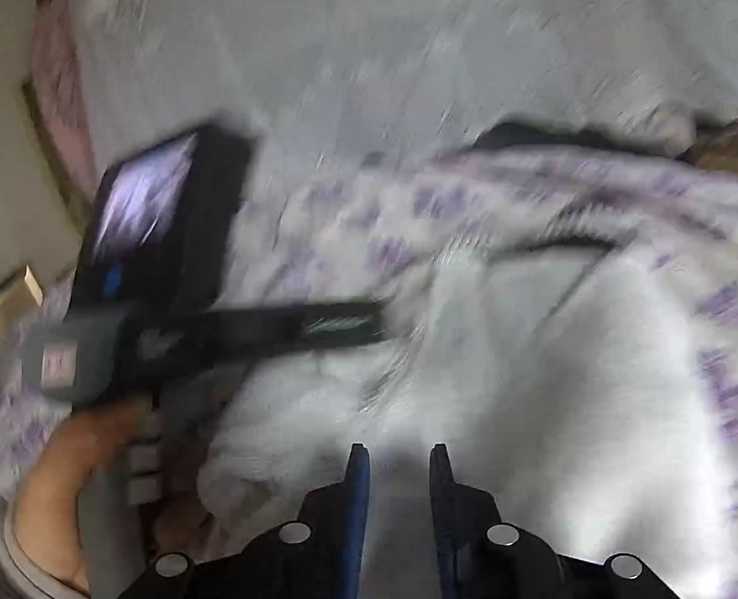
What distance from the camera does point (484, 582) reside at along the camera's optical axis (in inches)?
2.33

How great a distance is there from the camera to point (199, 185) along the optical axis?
0.437ft

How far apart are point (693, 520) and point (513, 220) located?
28.0 centimetres

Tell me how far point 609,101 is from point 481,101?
17.6cm

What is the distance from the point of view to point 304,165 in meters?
0.668

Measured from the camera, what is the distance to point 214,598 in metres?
0.057

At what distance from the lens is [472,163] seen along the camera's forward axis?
17.05 inches

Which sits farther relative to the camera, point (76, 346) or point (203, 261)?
point (203, 261)

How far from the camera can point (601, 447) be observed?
0.379 feet

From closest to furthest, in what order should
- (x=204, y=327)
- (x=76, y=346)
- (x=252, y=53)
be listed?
(x=76, y=346) < (x=204, y=327) < (x=252, y=53)

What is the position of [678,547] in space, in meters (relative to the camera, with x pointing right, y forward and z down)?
(0.097, 0.081, 0.075)

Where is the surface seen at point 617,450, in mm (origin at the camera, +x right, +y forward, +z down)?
(85, 112, 50)

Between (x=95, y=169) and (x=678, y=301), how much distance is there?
1.072m

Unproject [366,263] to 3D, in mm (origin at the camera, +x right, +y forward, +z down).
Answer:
(-2, 321, -28)

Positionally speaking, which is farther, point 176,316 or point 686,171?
point 686,171

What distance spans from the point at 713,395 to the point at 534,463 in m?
0.106

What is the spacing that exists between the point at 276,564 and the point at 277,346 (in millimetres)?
91

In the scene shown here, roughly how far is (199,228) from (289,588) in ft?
0.379

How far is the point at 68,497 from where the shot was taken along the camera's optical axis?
9.2 centimetres

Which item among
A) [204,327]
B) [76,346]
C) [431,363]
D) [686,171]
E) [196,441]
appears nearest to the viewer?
[76,346]

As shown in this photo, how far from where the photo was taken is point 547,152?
40.3 cm

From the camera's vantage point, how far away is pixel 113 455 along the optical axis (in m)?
0.111

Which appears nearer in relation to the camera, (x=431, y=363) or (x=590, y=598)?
(x=590, y=598)
